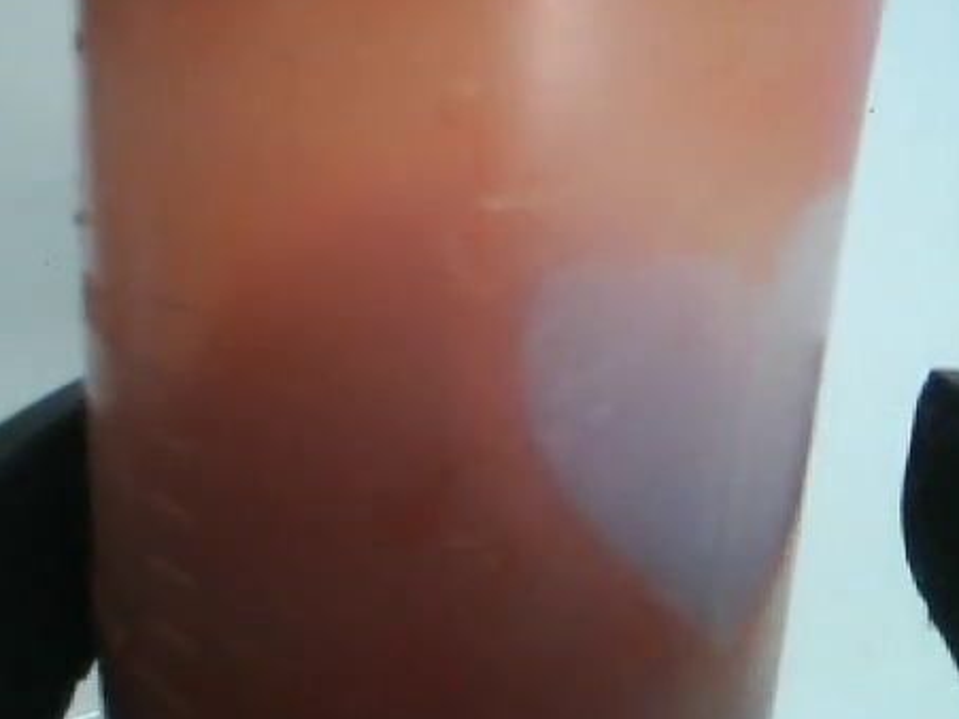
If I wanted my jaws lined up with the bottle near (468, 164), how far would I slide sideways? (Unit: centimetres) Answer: Left: 0.4 centimeters.
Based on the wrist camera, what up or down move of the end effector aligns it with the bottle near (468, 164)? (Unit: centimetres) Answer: Up: 5.2 centimeters.
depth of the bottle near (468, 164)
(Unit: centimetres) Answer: About 7.0 centimeters.
